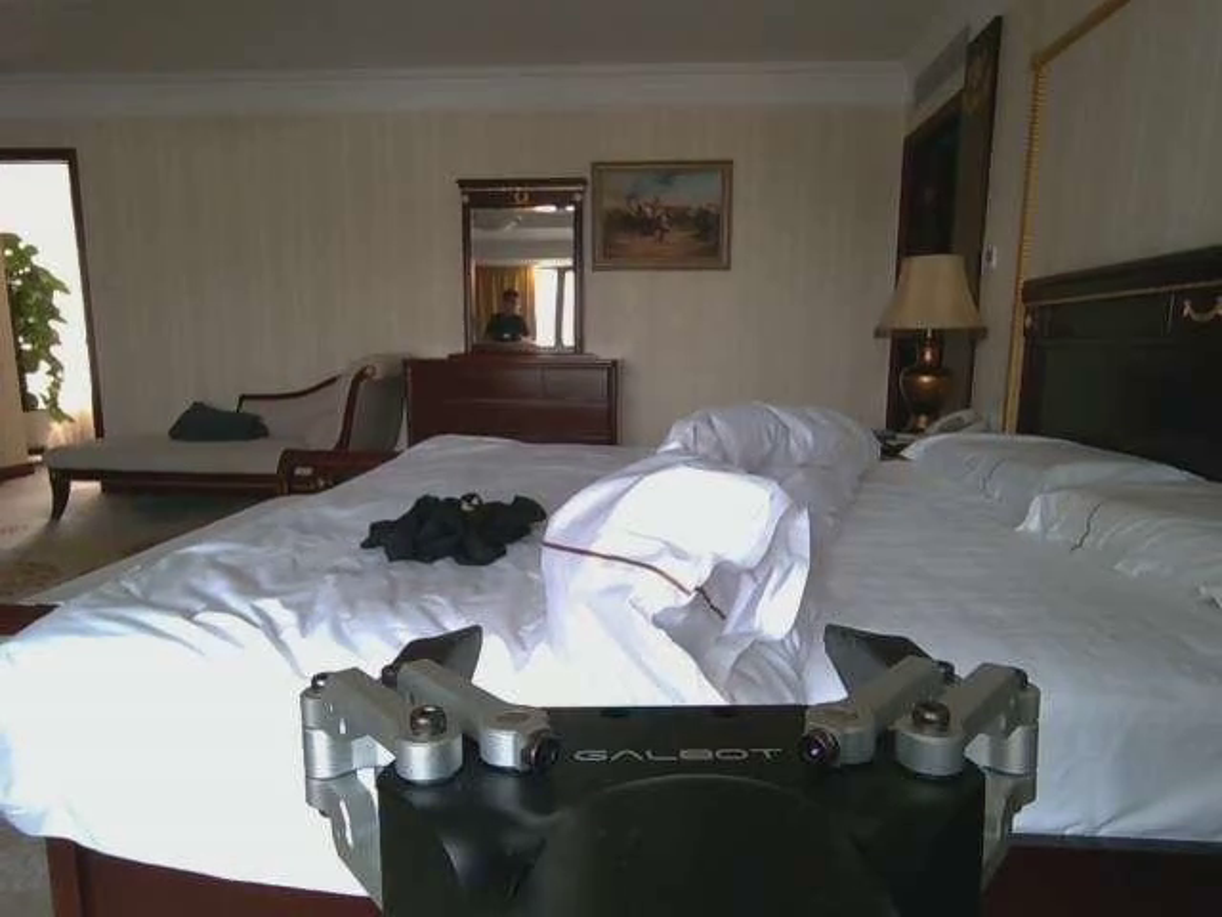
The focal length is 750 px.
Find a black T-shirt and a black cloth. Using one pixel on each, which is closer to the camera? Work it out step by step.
Black T-shirt: at (506, 325), depth ≈ 440.9 cm
Black cloth: at (468, 530), depth ≈ 122.1 cm
Compare the depths: 122.1 < 440.9
Closer to the camera: black cloth
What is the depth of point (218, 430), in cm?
426.7
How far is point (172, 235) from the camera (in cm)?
447.8
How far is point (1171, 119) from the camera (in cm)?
194.6
